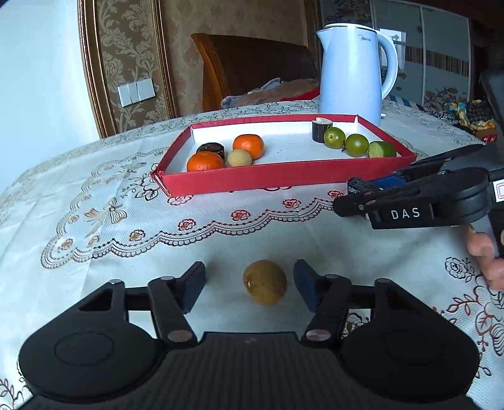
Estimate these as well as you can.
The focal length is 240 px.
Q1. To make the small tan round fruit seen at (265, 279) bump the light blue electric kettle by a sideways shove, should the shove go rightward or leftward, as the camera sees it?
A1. rightward

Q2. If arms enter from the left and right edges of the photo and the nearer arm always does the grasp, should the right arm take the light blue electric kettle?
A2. yes

